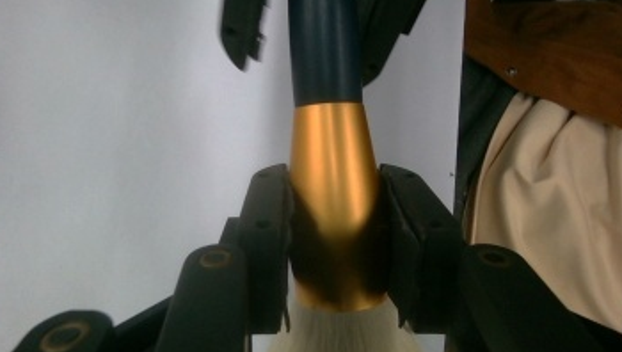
the spot at (539, 336) z distance from camera (cm): 5
the spot at (614, 276) z distance from camera (cm): 26
the spot at (514, 104) z distance from camera (cm): 32
the spot at (598, 178) z distance from camera (cm): 28
the spot at (446, 11) z distance from camera (cm): 22
the spot at (397, 73) z distance from camera (cm): 21
measured depth of the spot at (7, 20) (cm): 17
